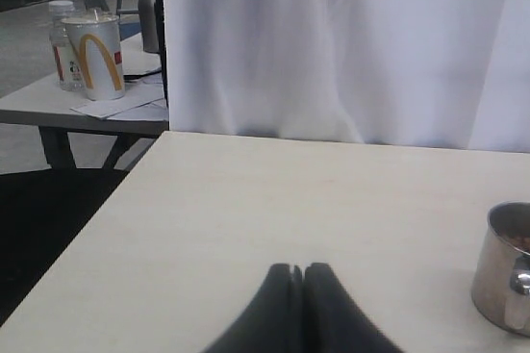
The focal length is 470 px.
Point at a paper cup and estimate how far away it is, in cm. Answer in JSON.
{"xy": [92, 32], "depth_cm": 79.2}
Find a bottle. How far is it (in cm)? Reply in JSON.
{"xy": [61, 8], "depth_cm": 88.2}
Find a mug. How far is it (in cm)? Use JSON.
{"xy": [516, 271], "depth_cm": 34.2}
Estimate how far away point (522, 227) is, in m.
0.398
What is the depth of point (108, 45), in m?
0.817
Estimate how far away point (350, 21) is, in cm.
60.8
